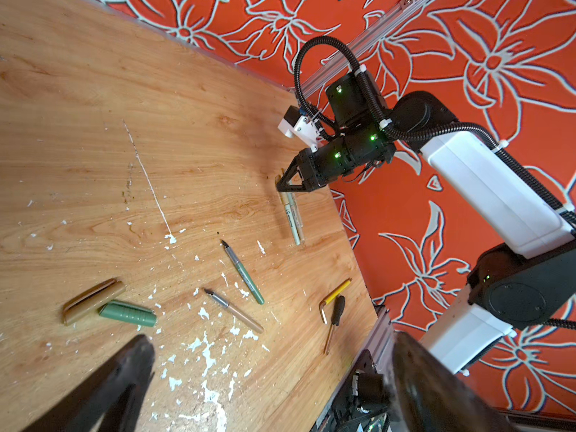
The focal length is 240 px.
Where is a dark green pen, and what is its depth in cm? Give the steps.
Location: (227, 248)
Edges: (223, 240), (262, 304)
Apparent span = √((262 - 223)² + (304 - 240)²) = 75 px
Actual span ≈ 12.3 cm
Depth = focal length × actual span / apparent span = 240 × 12.3 / 75 = 39.4 cm
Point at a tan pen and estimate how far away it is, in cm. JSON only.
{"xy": [237, 312], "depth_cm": 37.1}
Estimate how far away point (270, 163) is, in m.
0.584
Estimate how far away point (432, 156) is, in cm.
32.4
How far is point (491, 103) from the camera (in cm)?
57.7
